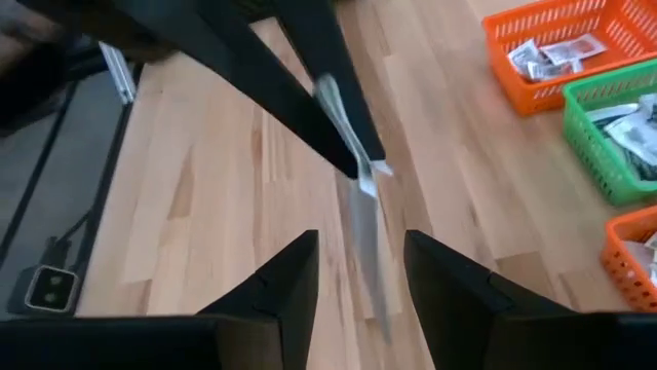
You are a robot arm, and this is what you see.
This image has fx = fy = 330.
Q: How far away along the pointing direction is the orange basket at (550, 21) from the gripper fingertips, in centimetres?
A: around 31.1 centimetres
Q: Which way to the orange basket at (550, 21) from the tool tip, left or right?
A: right
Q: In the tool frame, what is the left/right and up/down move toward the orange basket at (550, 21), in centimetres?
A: right by 22.8 centimetres, up by 9.7 centimetres
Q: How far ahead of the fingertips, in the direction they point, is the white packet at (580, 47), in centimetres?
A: around 30.6 centimetres
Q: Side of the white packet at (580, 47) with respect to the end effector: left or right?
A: right
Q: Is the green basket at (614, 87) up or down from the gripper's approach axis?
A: up
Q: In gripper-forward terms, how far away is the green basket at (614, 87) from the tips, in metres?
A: around 0.213 metres
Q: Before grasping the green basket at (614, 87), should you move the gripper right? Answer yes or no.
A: yes
